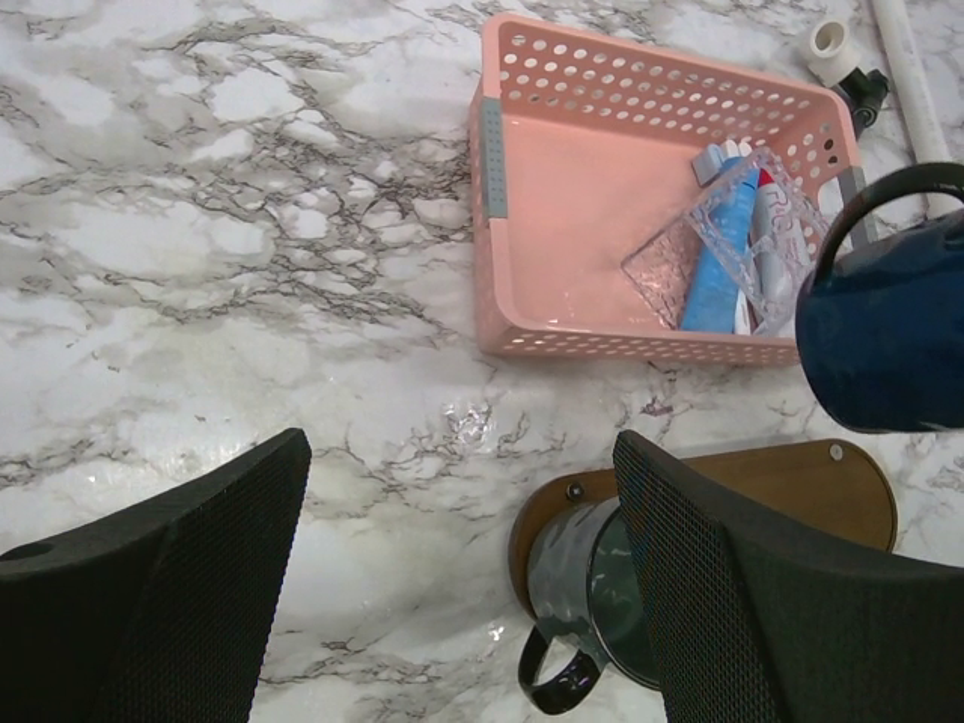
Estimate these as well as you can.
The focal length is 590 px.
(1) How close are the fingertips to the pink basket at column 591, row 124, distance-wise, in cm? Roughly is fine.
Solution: Roughly 39 centimeters.
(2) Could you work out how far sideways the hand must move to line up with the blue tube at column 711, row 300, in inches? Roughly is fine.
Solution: Something like 7 inches right.
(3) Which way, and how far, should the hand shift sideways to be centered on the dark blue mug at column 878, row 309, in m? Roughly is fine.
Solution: 0.16 meters right, approximately.
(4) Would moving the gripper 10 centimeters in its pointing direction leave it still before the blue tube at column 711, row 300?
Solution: Yep.
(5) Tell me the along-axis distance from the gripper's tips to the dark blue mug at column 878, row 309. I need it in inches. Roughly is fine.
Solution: Approximately 3 inches.
